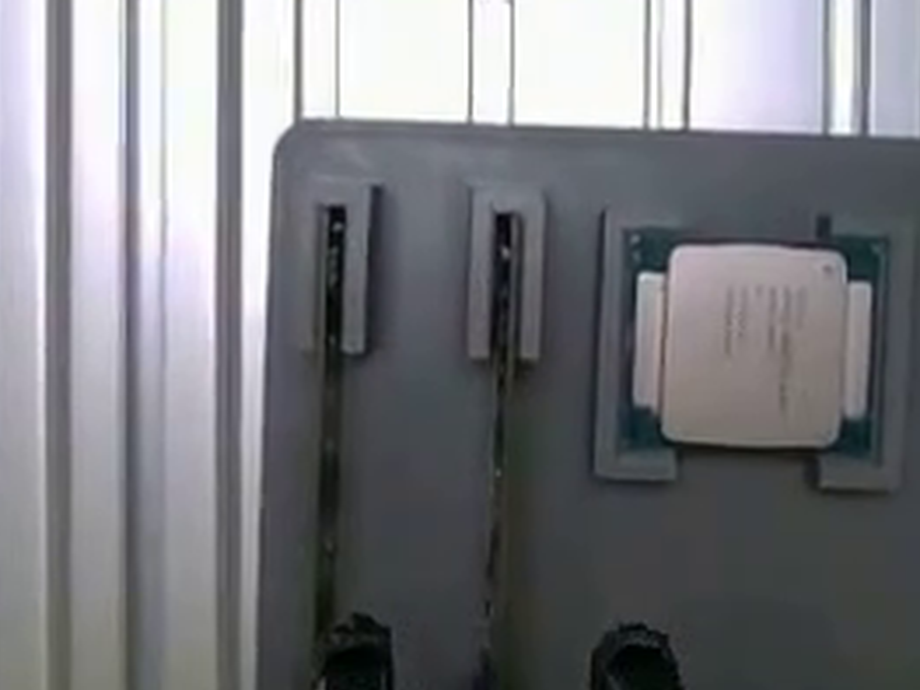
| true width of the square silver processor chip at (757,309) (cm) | 4 |
